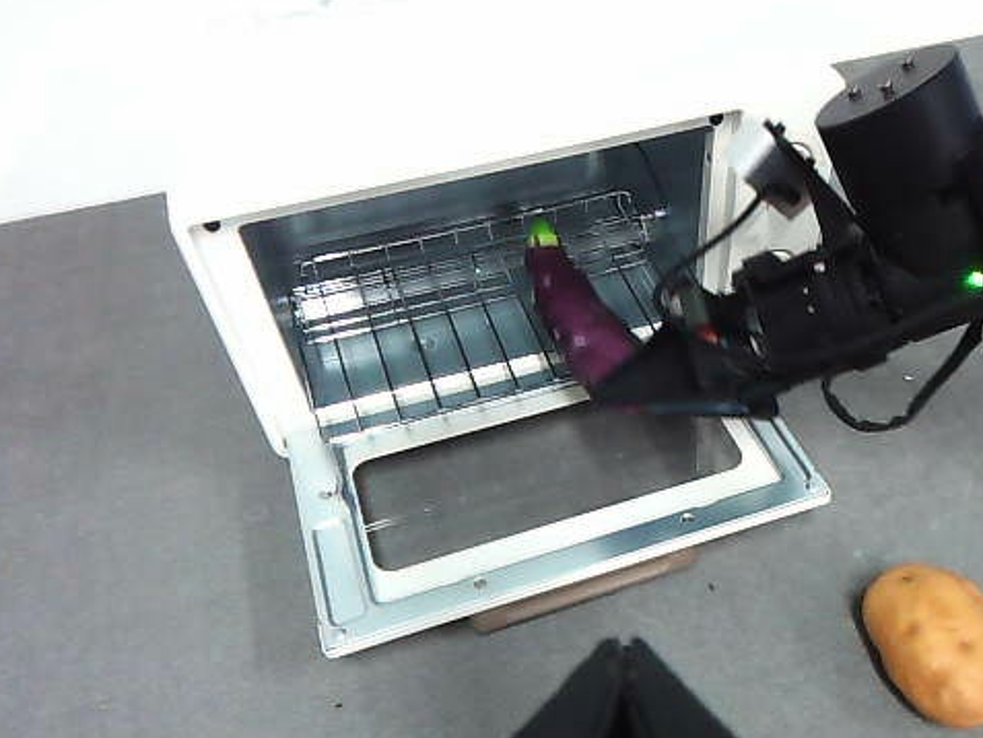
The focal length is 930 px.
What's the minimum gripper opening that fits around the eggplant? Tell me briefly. The eggplant is approximately 3.7 centimeters in width.
